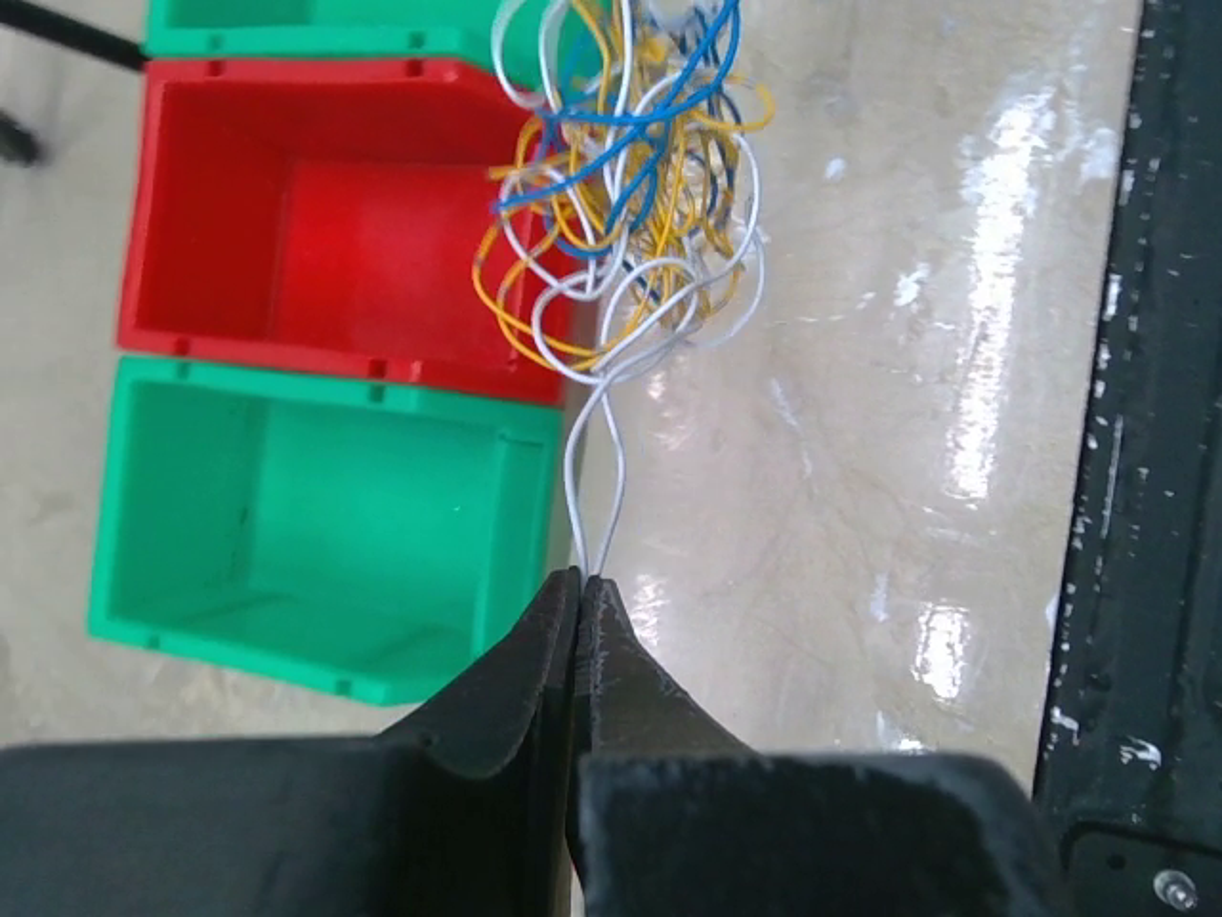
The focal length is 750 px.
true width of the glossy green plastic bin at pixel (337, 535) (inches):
4.6
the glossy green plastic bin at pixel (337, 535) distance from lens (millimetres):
367
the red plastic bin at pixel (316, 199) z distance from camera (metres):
0.367
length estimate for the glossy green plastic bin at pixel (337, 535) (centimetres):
18.3
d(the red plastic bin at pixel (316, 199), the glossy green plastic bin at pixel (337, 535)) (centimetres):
16.7
